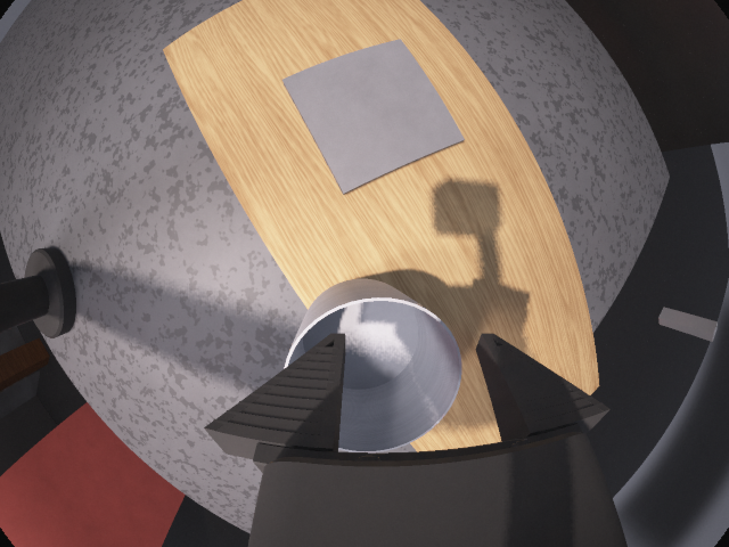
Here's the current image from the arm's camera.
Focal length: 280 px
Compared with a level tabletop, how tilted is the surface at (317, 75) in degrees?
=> 0°
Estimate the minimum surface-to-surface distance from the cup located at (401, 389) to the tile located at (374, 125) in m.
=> 0.06m
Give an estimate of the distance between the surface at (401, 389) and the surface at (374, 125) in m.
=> 0.18m
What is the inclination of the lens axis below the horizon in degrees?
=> 80°
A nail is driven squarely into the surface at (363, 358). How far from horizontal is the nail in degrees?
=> 90°
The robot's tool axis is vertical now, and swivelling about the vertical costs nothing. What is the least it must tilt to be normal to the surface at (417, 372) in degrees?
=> 88°
